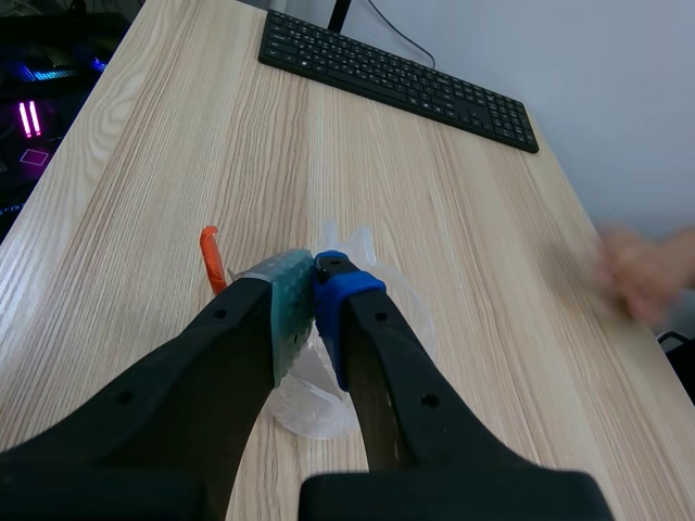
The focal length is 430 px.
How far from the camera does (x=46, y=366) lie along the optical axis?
237 millimetres

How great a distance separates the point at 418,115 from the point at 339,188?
0.215 m

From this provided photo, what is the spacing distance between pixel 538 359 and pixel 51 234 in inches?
15.48

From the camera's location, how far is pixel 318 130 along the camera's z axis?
0.466 meters

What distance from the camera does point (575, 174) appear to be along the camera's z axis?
2.306ft

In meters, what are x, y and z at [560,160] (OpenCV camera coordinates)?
(0.346, -0.165, 0.707)

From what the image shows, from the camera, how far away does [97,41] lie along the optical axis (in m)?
0.815

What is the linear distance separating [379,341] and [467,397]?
27.1cm

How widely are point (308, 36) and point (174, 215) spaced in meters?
0.353

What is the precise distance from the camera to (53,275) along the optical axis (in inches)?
10.58

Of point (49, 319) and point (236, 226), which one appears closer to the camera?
point (49, 319)

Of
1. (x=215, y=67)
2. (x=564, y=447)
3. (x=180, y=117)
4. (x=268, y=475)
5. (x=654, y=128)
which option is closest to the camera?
(x=268, y=475)

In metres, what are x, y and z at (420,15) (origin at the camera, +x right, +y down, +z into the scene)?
(0.119, -0.437, 0.759)

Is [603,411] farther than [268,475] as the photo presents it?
Yes

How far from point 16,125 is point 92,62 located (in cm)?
22.9

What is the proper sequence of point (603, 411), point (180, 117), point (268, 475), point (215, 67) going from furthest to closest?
point (215, 67)
point (180, 117)
point (603, 411)
point (268, 475)

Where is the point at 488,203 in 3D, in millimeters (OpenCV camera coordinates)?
(157, -64, 498)

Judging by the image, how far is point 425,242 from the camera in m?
0.416

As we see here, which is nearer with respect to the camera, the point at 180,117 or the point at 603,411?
the point at 603,411

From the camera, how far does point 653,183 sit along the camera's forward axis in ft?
2.113

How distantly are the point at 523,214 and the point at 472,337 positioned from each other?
8.56 inches

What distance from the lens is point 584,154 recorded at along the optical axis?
0.684 m

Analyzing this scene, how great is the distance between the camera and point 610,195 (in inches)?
26.97
